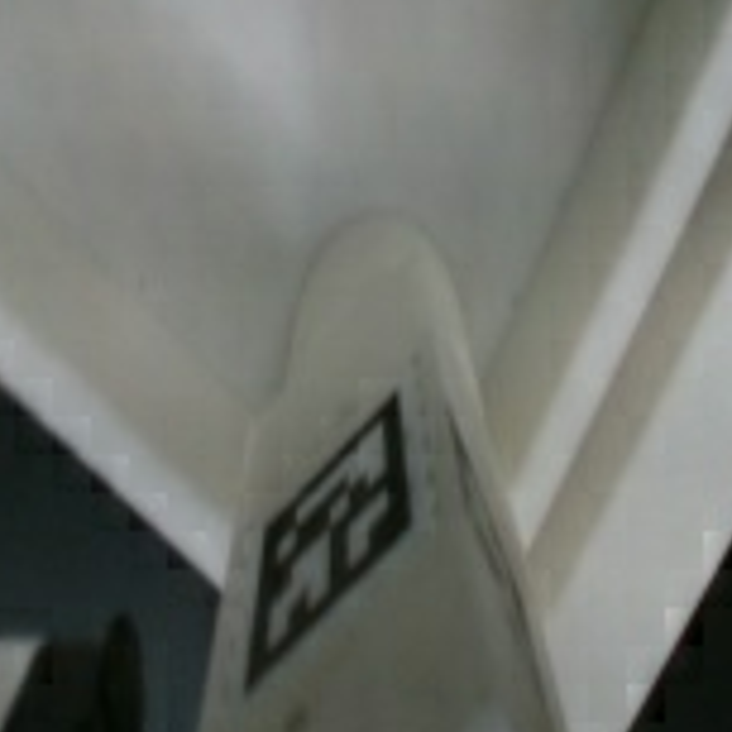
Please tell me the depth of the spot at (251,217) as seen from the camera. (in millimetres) 139 millimetres.
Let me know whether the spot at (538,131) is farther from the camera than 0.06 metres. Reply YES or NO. YES.
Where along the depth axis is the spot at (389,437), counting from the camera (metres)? 0.091 metres.
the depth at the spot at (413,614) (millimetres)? 69 millimetres.
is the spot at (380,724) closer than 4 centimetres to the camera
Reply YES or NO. NO.
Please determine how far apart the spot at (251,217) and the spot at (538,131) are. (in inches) 2.1 inches.
